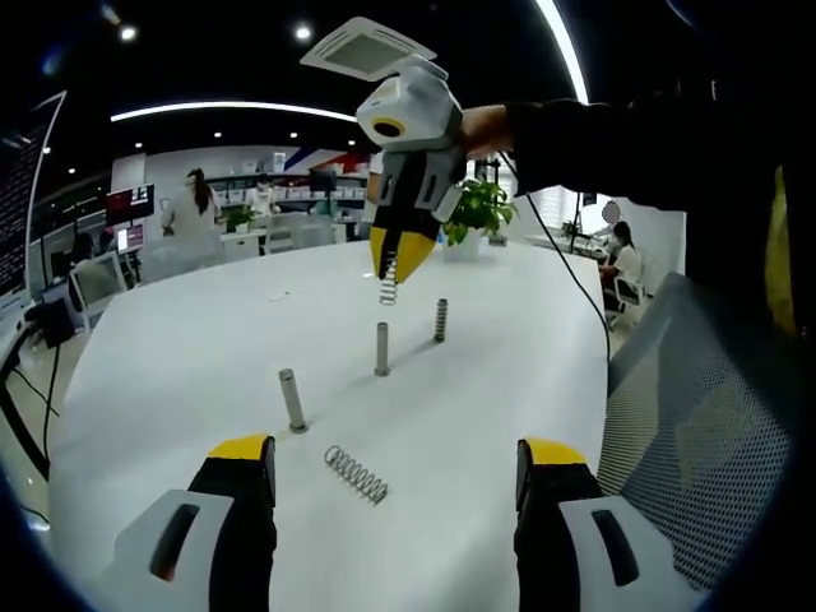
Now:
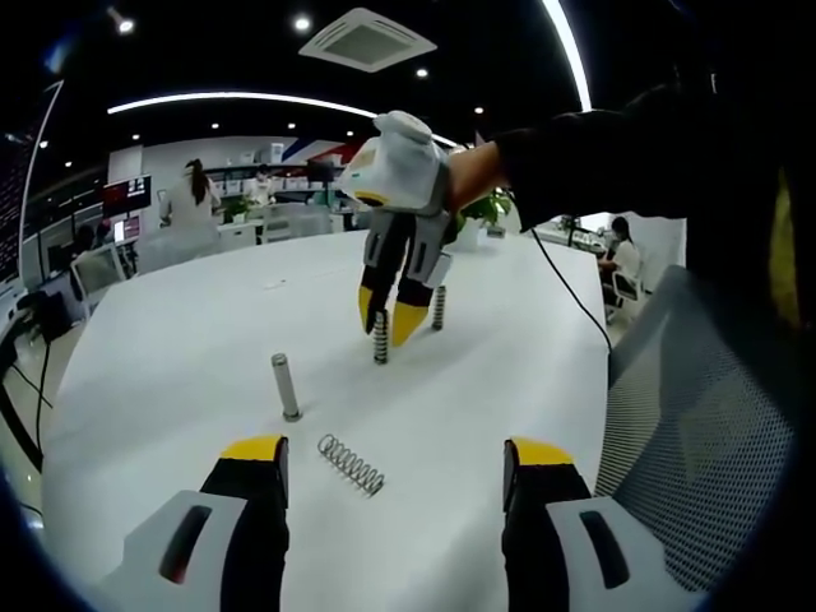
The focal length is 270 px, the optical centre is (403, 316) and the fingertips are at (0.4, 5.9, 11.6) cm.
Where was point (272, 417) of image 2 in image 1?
[278, 429]
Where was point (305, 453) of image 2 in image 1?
[311, 463]
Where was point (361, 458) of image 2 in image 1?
[366, 468]
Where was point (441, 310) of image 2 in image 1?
[443, 323]
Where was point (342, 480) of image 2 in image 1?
[348, 489]
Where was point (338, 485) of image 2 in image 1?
[343, 494]
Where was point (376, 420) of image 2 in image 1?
[381, 431]
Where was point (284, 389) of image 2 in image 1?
[291, 402]
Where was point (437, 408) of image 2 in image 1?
[440, 419]
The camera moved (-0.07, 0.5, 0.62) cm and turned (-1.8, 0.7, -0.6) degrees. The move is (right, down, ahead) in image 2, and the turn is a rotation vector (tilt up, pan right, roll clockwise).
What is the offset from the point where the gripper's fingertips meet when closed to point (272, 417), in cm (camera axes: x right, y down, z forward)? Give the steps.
In image 1: (278, 429)
Lens distortion: too large to triangulate
Estimated depth ≈ 19.7 cm
Right of the camera ≈ -11.0 cm
Down from the camera ≈ 8.5 cm
Offset = (right, down, depth) - fingertips = (-11.0, 8.5, 19.7) - (0.4, 5.9, 11.6) = (-11.4, 2.6, 8.1) cm
Would the fingertips close on that exact spot? no
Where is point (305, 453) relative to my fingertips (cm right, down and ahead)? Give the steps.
In image 1: (311, 463)
Lens distortion: too large to triangulate
Estimated depth ≈ 16.9 cm
Right of the camera ≈ -7.1 cm
Down from the camera ≈ 9.9 cm
Offset = (right, down, depth) - fingertips = (-7.1, 9.9, 16.9) - (0.4, 5.9, 11.6) = (-7.5, 4.0, 5.3) cm
Would the fingertips close on that exact spot? no
